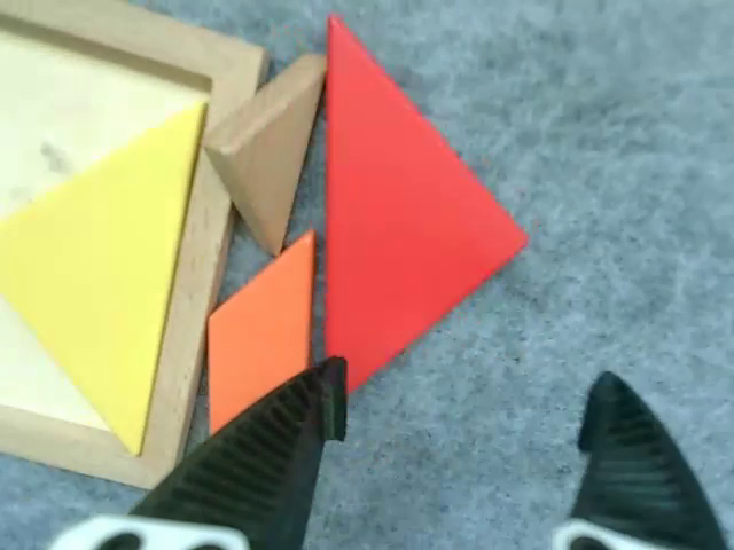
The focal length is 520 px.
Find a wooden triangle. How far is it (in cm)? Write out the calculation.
Pixel: (270, 142)
Edge pixels: (211, 133), (304, 157)
Apparent span = sqrt((304 - 211)^2 + (157 - 133)^2) = 96 px
Physical span: about 2.1 cm
Distance = focal length * physical span / apparent span = 520 * 2.1 / 96 = 11.4 cm
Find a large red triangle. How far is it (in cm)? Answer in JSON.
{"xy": [396, 241], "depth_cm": 12.2}
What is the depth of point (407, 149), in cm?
11.6
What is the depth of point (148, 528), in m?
0.072
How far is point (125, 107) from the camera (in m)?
0.118
